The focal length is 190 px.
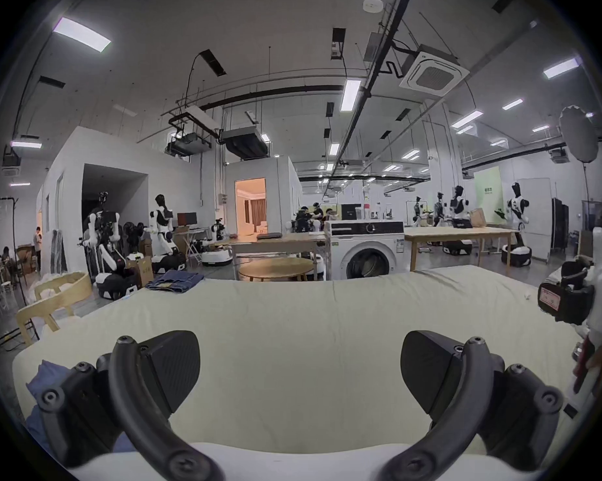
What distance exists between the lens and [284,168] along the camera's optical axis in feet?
20.16

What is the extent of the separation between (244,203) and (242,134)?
2.88 meters

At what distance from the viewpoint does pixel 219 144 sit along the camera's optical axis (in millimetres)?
5136

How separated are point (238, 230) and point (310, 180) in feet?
12.44

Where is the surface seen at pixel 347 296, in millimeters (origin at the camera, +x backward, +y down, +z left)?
(-711, 226, -186)

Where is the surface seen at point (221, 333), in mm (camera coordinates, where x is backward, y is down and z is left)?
(-461, 268, 230)

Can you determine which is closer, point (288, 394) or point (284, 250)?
point (288, 394)

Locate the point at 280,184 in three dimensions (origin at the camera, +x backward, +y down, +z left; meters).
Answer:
(-6.198, -1.931, 0.687)

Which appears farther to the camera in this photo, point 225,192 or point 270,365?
point 225,192

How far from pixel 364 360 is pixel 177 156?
7.05 metres

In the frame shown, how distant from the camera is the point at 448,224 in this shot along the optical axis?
4136mm

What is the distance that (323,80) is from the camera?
3.69m

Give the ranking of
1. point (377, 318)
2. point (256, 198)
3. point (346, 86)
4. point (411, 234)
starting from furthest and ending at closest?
point (256, 198)
point (346, 86)
point (411, 234)
point (377, 318)

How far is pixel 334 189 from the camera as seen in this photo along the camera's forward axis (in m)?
7.80

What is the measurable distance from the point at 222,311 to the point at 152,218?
10.953 ft

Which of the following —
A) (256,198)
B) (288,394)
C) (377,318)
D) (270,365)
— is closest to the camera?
(288,394)

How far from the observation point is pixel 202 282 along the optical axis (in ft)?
2.95

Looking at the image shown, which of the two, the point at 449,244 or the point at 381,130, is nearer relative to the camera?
the point at 449,244

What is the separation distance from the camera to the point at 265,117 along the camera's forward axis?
6.35 meters

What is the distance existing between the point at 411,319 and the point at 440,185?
6815 mm

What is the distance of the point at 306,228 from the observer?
108.02 inches

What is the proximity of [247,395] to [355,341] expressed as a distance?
29.0 cm

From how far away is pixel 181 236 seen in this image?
155.25 inches
